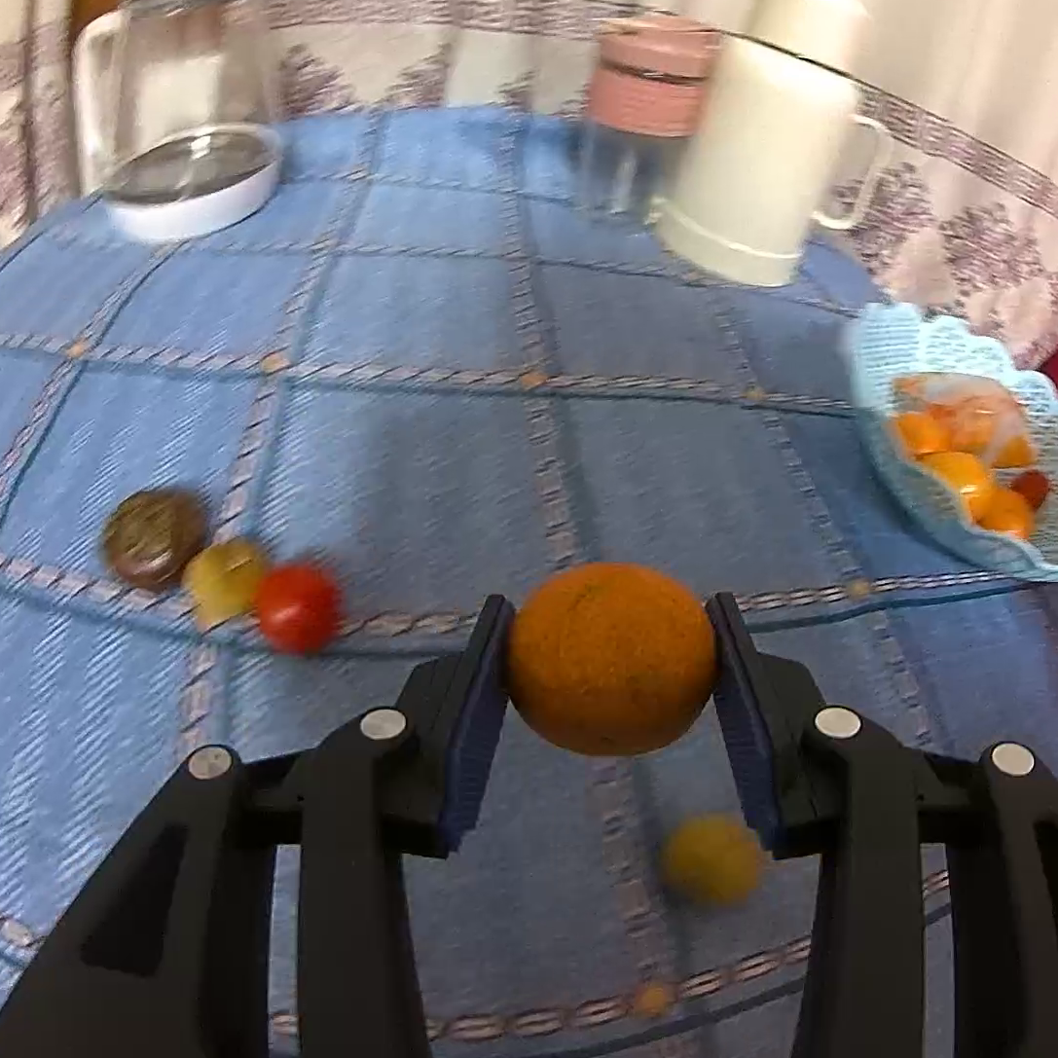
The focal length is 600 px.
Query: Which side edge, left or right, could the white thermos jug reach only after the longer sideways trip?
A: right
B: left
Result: B
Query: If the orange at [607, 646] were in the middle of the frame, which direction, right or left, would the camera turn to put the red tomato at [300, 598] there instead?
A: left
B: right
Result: A
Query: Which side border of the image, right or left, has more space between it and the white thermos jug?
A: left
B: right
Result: A
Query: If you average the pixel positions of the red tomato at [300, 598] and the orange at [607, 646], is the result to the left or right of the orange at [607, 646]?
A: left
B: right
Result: A
